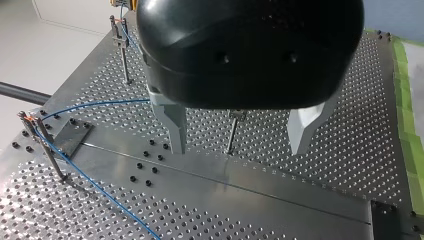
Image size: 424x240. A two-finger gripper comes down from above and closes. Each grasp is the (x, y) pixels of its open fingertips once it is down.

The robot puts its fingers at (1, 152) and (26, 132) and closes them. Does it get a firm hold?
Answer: No

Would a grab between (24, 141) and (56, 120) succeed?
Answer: Yes

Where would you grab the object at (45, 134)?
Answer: [[30, 141], [45, 118]]

